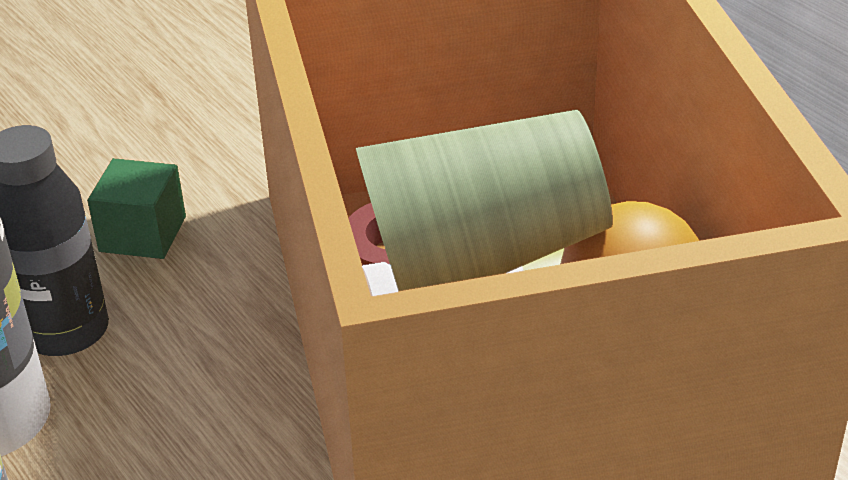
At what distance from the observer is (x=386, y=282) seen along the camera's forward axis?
0.639m

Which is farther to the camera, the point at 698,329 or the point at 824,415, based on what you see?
the point at 824,415

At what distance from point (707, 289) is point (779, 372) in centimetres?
6.0

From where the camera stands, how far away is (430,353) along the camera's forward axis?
507mm

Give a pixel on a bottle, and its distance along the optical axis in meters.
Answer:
(49, 244), 0.685 meters

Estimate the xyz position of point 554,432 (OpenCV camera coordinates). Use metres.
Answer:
(0.049, 0.073, 0.547)

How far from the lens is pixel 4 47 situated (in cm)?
95.8

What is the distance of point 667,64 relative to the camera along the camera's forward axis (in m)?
0.688

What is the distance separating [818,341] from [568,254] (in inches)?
4.21

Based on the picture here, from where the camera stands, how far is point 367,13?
0.750 meters

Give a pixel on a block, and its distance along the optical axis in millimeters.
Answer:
(137, 208), 764 millimeters

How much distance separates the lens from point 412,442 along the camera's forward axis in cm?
53.4

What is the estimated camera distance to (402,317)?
49.4 cm

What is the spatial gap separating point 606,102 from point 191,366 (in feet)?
0.876

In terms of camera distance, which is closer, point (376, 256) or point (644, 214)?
point (644, 214)

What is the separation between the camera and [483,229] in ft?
1.799

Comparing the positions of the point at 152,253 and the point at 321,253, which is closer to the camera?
the point at 321,253

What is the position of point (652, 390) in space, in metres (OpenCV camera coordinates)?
(0.086, 0.057, 0.545)

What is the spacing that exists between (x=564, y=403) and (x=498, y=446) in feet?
0.099
